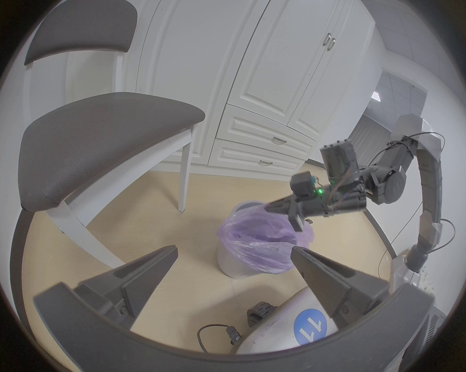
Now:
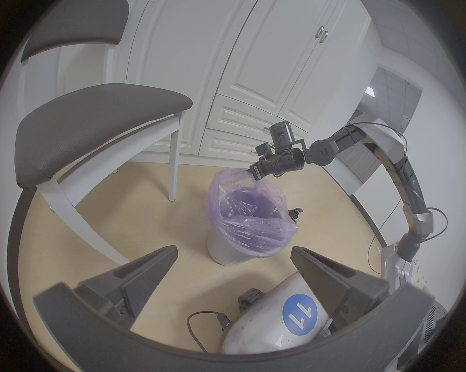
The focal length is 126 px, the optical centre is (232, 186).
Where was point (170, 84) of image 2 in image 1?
[180, 94]
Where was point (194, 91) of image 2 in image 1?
[205, 101]
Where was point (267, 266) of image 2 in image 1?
[276, 279]
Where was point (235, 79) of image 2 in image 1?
[245, 89]
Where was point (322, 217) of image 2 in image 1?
[331, 227]
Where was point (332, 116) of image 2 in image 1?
[340, 123]
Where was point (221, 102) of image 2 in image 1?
[232, 112]
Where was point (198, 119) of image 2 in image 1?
[208, 129]
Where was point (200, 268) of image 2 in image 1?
[209, 280]
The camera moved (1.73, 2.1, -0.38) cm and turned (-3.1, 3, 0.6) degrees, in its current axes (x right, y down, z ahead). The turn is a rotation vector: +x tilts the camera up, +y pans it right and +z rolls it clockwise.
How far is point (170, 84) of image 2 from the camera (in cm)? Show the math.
In image 1: (180, 94)
Lens distortion: too large to triangulate
Depth ≈ 40.1 cm
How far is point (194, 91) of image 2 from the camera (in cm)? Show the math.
In image 1: (205, 101)
Lens distortion: too large to triangulate
Depth ≈ 46.1 cm
